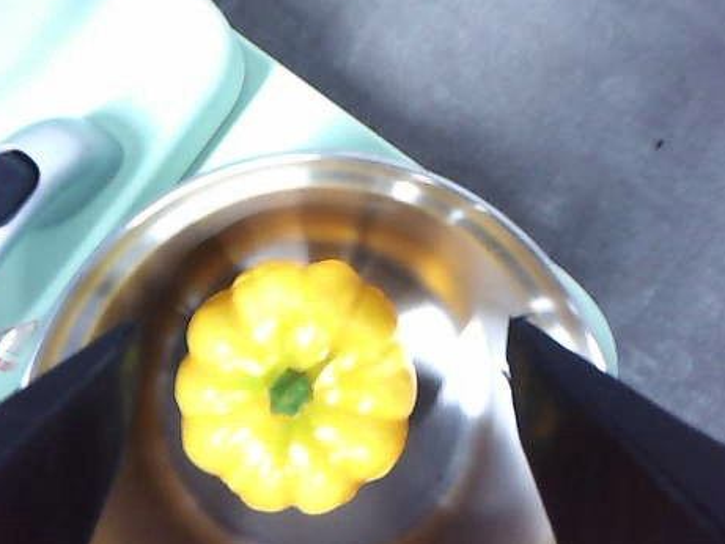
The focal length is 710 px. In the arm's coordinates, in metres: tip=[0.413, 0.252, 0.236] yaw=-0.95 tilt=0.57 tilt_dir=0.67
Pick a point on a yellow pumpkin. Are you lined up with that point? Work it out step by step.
Yellow pumpkin: pixel (294, 385)
Where the gripper would land: (332, 332)
Gap right in the picture ~ -0.012 m
Gap up in the picture ~ -0.016 m
Picture right, in the arm's axes = (cos(yaw), sin(yaw)) = (cos(-0.95), sin(-0.95)) = (0.582, -0.813)
Picture up, in the arm's axes = (-sin(yaw), cos(yaw)) = (0.813, 0.582)
Move = gap right * picture right + gap up * picture up = -0.012 * (0.582, -0.813) + (-0.016) * (0.813, 0.582) = (-0.020, 0.000) m
Goal = tip + move = (0.413, 0.252) + (-0.020, 0.000) = (0.393, 0.252) m
Distance to move = sqrt((-0.020)**2 + 0.000**2) = 0.02000 m
Lined up (within 0.02 m)? 0.02000 >= 0.02, so no
